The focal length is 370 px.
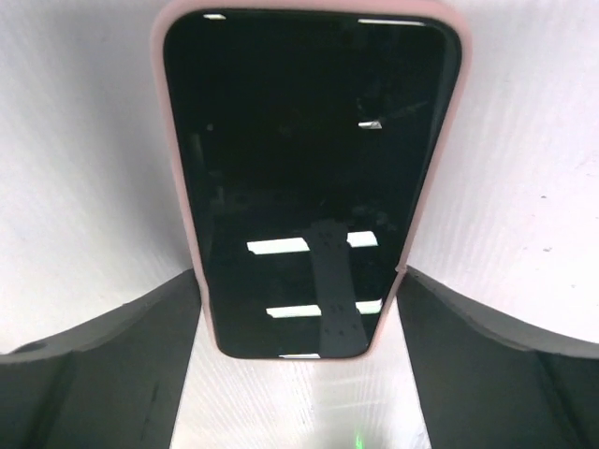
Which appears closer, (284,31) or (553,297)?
(284,31)

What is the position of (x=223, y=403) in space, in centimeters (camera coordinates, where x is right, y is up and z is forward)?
(-5.1, -11.5, 23.9)

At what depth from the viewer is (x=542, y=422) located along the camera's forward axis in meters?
0.062

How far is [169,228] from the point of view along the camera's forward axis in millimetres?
133

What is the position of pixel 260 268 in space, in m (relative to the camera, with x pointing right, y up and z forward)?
(-0.014, -0.014, 0.129)

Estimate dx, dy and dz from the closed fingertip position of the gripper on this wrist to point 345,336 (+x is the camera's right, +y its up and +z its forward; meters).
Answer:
(0.021, -0.028, 0.008)

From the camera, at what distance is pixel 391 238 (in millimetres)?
123

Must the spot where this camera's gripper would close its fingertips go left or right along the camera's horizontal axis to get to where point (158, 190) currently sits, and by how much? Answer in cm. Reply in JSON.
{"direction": "left", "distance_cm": 4.6}

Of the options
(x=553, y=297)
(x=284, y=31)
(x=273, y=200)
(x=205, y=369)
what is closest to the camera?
(x=284, y=31)

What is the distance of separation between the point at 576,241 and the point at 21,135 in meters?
0.197

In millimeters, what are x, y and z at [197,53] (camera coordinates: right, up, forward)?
(-24, 41, 84)

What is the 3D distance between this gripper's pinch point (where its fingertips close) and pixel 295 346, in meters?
0.037

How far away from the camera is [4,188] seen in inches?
4.66

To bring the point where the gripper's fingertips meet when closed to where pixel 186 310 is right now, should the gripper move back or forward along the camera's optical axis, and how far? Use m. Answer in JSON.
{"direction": "back", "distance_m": 0.019}

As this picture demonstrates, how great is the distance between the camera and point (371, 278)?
13.5 cm

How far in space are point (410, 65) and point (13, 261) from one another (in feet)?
0.519

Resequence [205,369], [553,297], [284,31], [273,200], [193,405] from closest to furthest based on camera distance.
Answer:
[284,31] < [273,200] < [553,297] < [205,369] < [193,405]

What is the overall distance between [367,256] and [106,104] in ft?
0.306

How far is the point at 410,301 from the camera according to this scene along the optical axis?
5.05 inches

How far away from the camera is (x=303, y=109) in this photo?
0.093m

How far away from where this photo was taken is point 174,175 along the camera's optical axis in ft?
0.348

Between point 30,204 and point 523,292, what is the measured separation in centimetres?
20.2

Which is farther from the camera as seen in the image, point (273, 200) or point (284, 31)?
point (273, 200)

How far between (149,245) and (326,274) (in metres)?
0.068

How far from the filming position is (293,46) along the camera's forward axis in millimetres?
84

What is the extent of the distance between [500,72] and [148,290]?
0.492ft

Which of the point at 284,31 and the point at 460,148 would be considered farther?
the point at 460,148
